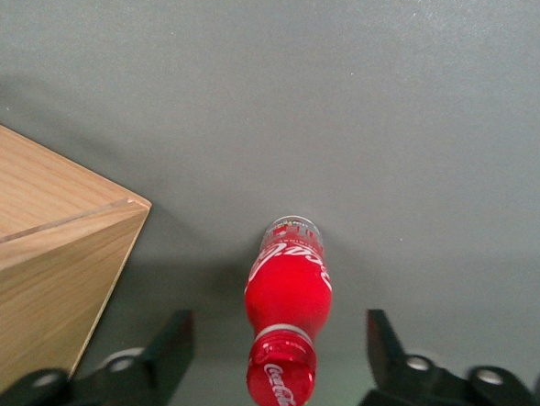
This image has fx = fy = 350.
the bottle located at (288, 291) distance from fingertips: 1.1 in.
